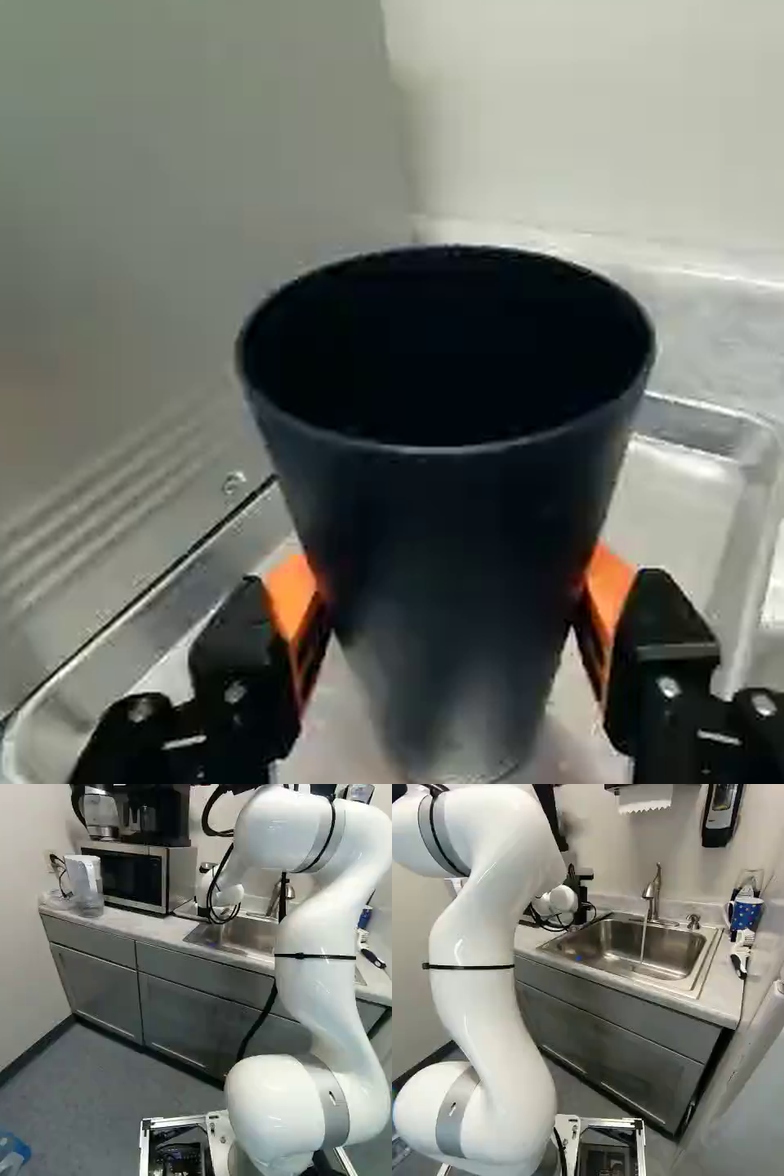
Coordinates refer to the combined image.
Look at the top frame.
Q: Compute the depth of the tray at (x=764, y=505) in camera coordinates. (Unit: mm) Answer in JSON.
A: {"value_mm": 243}
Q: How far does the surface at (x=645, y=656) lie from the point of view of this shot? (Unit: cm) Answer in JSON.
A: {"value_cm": 10.6}
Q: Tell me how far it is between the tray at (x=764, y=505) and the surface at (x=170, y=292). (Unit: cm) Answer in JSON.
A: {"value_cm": 28.1}
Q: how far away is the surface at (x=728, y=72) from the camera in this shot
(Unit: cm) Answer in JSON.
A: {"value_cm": 27.3}
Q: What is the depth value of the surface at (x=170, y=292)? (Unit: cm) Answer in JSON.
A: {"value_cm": 23.4}
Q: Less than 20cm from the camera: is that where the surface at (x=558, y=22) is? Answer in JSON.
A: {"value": false}
